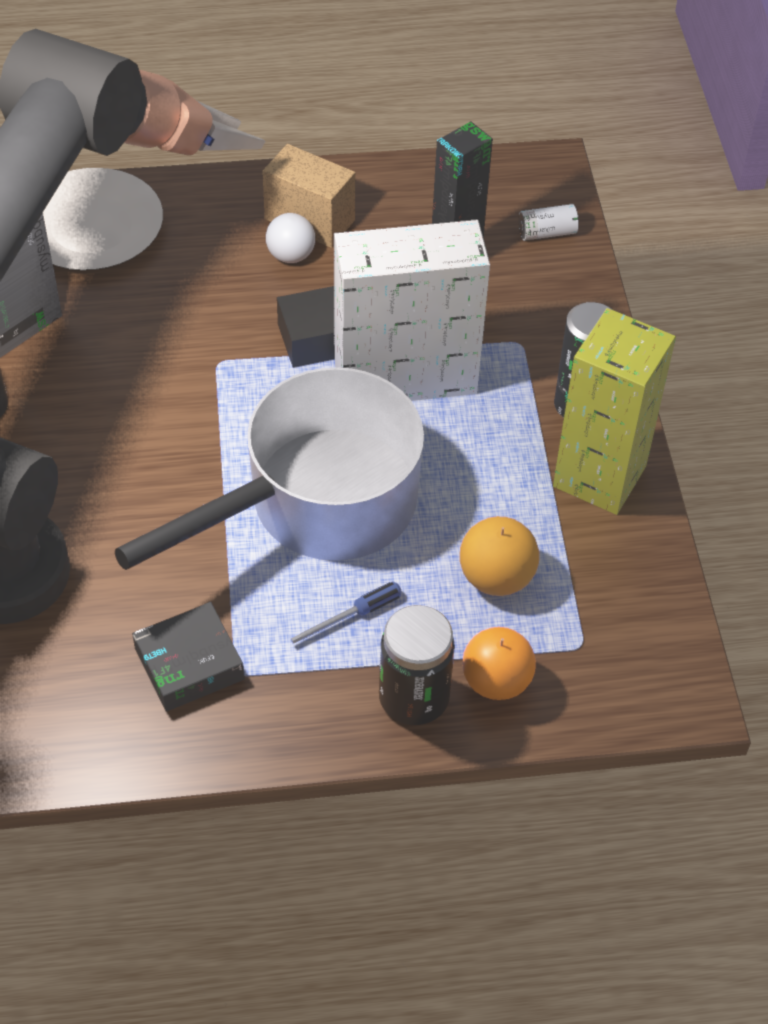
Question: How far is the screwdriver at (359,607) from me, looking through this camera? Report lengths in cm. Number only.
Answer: 166

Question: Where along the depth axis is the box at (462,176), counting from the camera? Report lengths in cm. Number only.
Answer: 182

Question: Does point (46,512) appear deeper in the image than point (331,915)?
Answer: no

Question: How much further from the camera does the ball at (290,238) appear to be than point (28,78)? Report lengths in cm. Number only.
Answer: 33

